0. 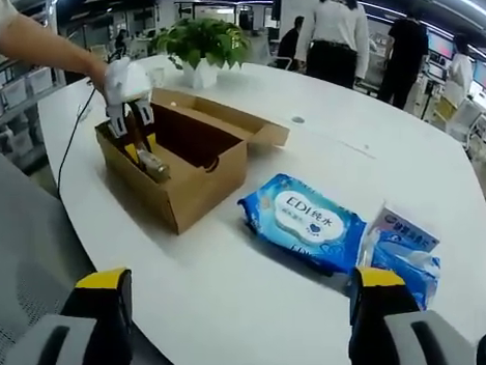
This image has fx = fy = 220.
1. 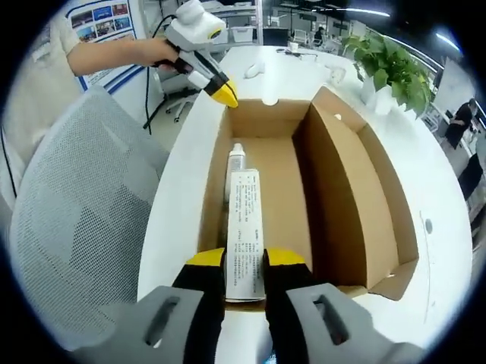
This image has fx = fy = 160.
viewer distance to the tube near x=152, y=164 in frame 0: 372 mm.
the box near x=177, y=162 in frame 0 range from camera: 433 mm.
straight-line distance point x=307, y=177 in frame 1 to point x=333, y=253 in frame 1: 136 mm.
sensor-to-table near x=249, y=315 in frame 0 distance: 224 mm.
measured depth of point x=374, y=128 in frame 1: 344 mm.
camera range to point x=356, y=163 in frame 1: 191 mm.
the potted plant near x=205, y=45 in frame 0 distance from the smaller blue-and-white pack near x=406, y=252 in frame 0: 817 mm.
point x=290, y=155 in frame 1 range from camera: 288 mm.
